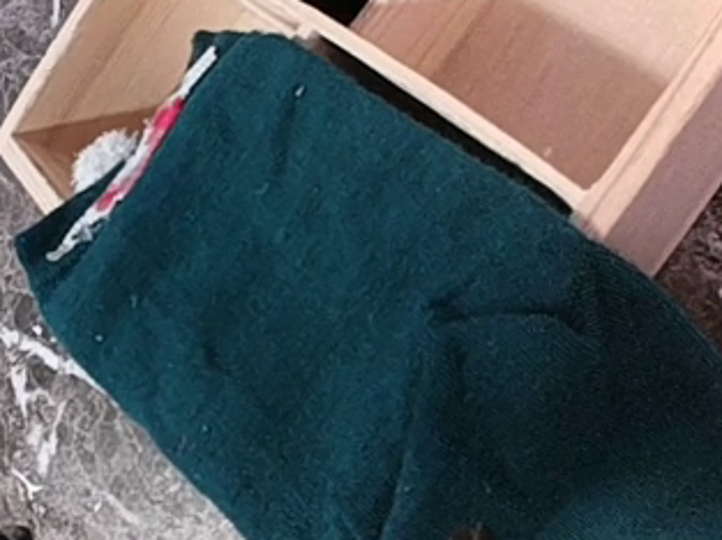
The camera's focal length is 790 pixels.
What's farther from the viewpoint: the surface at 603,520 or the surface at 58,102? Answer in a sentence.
Seen from the camera, of the surface at 603,520 and the surface at 58,102 the further one is the surface at 58,102.
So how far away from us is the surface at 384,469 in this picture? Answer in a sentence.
The scene depth at the surface at 384,469 is 0.132 metres.
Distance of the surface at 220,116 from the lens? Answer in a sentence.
The z-distance from the camera to the surface at 220,116 is 0.167 metres.
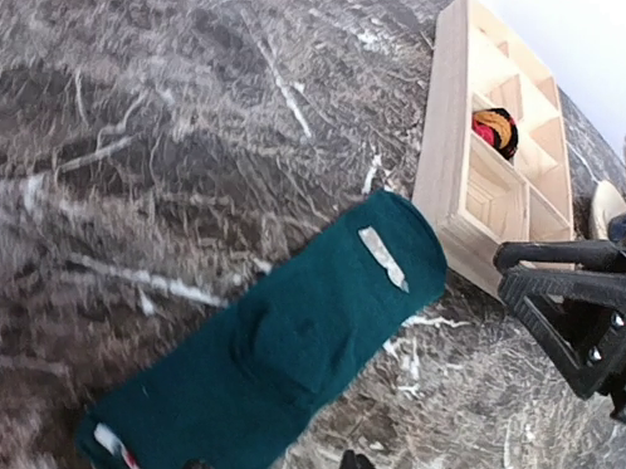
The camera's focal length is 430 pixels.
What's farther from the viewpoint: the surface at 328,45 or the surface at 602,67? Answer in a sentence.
Seen from the camera, of the surface at 328,45 and the surface at 602,67 the further one is the surface at 602,67.
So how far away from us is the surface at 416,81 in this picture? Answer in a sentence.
The scene depth at the surface at 416,81 is 0.382 metres.
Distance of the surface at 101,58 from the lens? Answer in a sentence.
The z-distance from the camera to the surface at 101,58 is 0.231 metres.
